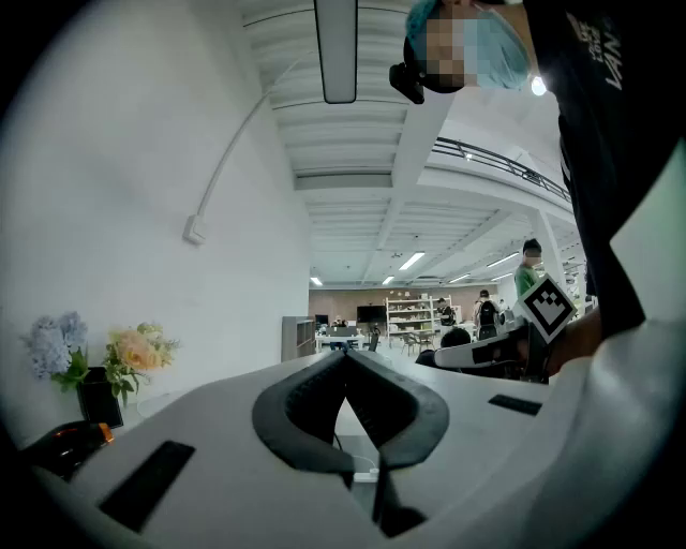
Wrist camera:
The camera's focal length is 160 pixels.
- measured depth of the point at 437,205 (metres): 2.20
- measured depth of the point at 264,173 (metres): 1.01
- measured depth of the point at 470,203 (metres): 1.76
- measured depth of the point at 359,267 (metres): 4.46
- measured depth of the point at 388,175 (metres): 1.72
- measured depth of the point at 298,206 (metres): 1.94
